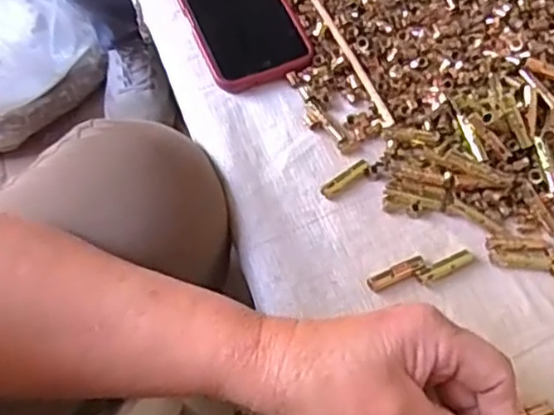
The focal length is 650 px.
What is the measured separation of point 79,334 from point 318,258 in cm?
16.6

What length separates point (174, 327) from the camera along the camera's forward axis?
1.084ft

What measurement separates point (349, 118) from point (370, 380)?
21.8 cm

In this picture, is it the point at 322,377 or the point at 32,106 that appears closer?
the point at 322,377

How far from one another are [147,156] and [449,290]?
21.5cm

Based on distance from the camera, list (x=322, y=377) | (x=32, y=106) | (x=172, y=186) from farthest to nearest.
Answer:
(x=32, y=106)
(x=172, y=186)
(x=322, y=377)

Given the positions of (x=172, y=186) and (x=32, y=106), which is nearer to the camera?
(x=172, y=186)

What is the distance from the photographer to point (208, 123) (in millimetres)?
475

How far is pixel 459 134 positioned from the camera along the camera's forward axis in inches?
18.17

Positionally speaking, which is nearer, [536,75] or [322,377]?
[322,377]

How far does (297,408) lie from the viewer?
0.319 m

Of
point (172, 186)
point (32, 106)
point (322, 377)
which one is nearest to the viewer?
point (322, 377)

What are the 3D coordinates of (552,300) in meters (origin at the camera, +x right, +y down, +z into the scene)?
(0.178, 0.058, 0.432)

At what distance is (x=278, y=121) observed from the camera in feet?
1.564

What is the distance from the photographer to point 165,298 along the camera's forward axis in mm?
339

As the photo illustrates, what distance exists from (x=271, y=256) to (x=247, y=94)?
12.6 cm

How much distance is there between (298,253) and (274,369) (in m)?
0.126

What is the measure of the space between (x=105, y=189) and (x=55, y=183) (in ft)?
0.102

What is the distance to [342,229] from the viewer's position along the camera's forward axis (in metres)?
0.448

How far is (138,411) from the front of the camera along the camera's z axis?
43.0 centimetres

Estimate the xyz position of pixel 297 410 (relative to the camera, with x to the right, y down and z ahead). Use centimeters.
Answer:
(0.9, 9.3, 31.9)

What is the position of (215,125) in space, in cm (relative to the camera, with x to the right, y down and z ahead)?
(-4.5, -6.1, 47.4)

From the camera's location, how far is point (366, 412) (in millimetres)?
310
